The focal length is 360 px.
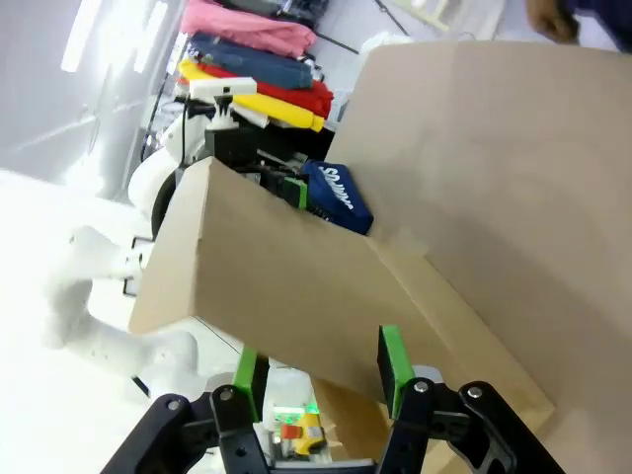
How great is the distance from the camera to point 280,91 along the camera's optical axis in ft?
5.178

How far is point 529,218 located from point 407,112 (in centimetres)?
30.8

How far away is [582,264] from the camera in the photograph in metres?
0.220

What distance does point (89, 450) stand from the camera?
1.019 metres

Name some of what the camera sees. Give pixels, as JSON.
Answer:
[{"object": "lid", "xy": [286, 286]}]

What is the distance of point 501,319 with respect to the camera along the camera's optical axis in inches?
11.19

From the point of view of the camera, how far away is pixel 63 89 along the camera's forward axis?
231.5 centimetres

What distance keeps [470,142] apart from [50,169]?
3.471 metres

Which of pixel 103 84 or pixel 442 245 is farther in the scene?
pixel 103 84

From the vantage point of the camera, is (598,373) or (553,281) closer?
(598,373)

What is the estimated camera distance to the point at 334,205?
1.731 ft

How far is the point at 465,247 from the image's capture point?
0.350 metres

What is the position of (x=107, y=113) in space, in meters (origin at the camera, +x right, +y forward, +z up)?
(-2.564, 3.659, 1.606)

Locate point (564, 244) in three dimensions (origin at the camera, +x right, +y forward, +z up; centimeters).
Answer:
(19.8, 23.9, 0.0)

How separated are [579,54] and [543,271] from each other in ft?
0.686

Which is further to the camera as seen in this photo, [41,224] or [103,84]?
[103,84]

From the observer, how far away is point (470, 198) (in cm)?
36.0

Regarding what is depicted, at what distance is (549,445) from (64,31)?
3235mm
